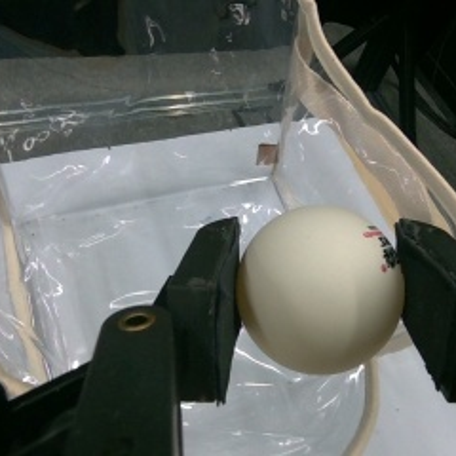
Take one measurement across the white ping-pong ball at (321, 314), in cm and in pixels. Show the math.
Actual size ≈ 3.9 cm
Opposite edges: (321, 208), (321, 373)
Size in pixels = 373 - 208 = 165 px
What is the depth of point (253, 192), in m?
0.412
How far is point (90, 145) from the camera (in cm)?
36.6
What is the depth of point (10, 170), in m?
0.358
